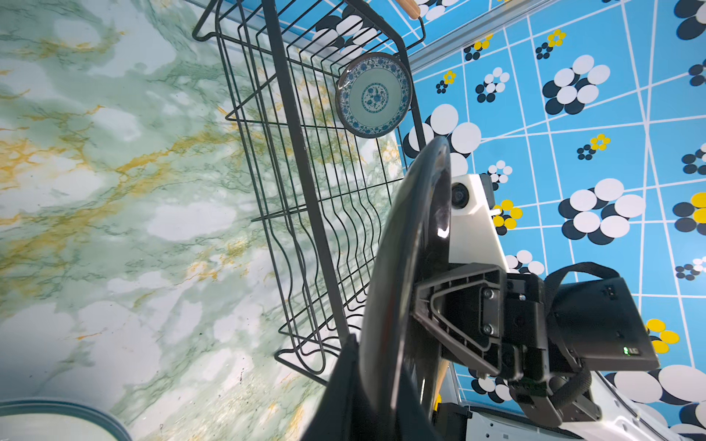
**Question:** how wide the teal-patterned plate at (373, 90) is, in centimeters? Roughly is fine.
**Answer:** 15cm

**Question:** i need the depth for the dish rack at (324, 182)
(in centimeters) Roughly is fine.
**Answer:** 46cm

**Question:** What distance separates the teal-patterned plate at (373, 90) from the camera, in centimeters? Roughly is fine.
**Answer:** 48cm

